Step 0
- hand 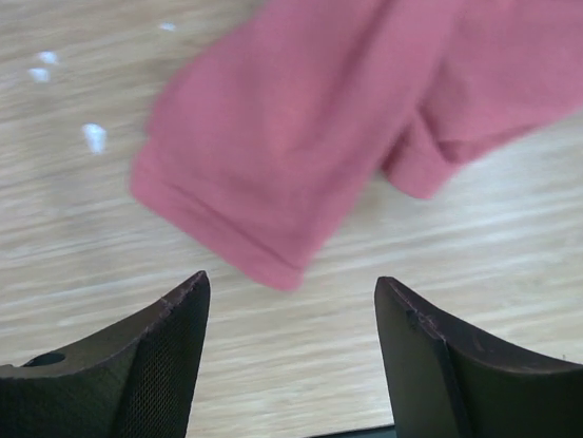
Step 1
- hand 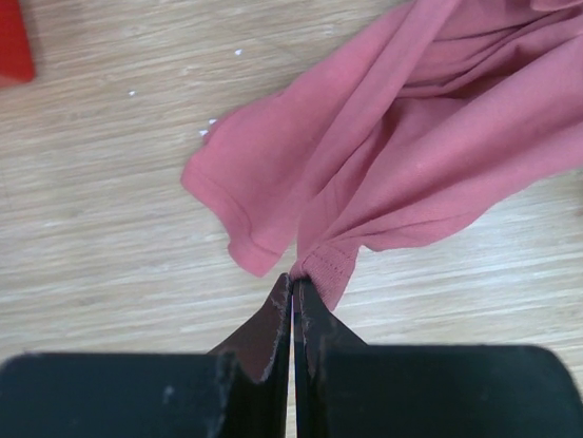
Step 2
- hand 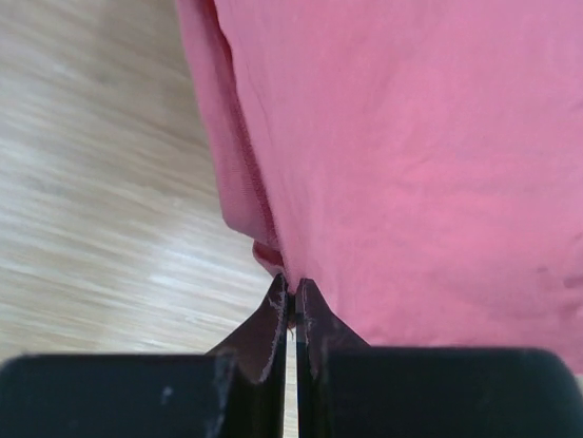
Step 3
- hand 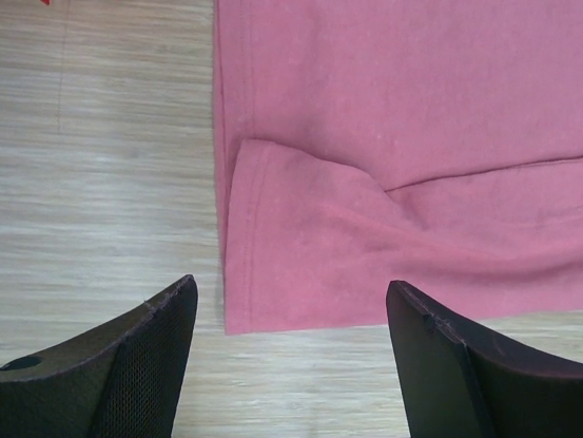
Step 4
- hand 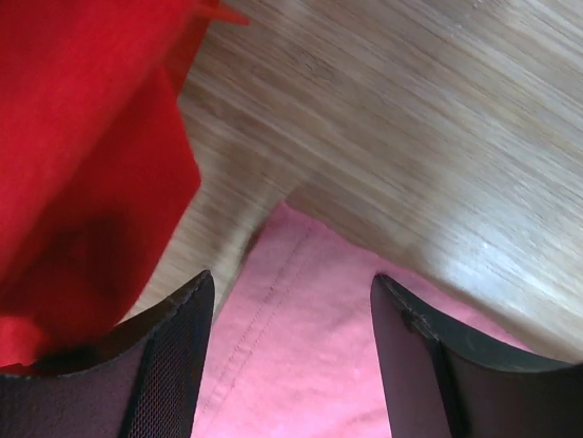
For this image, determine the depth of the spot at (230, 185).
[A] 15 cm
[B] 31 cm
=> A
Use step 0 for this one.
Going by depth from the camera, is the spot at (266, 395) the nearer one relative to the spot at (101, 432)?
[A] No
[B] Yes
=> A
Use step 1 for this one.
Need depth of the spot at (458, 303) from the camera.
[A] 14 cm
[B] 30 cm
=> B
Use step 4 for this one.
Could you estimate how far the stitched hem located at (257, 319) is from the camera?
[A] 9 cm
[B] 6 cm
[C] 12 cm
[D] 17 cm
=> D
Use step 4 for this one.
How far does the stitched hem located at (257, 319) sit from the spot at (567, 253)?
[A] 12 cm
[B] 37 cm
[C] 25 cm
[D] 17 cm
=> A
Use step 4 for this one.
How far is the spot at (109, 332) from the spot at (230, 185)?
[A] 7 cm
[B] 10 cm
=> A
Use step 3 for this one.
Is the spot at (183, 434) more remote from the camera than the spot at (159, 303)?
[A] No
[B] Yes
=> B
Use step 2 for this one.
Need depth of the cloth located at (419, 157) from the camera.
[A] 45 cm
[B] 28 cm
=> B
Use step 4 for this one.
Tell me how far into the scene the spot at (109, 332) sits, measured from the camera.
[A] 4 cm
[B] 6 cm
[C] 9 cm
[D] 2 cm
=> C
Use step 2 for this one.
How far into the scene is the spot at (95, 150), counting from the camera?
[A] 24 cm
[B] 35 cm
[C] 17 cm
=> A
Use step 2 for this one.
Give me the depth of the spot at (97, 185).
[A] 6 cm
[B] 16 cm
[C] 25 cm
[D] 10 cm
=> C
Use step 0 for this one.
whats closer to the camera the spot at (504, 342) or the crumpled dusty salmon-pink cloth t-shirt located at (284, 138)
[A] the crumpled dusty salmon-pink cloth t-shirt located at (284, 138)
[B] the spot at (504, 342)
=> B
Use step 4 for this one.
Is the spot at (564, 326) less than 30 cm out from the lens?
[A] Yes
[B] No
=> A
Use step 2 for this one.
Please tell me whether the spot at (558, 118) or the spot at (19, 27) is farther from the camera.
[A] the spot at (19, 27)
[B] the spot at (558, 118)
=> B
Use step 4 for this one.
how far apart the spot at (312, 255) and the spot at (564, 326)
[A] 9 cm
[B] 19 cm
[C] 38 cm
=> A
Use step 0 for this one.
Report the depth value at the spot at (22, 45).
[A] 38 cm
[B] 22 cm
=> B
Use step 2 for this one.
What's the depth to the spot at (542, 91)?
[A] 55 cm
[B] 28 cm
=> B
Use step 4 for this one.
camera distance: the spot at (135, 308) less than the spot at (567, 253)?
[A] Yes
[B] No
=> B
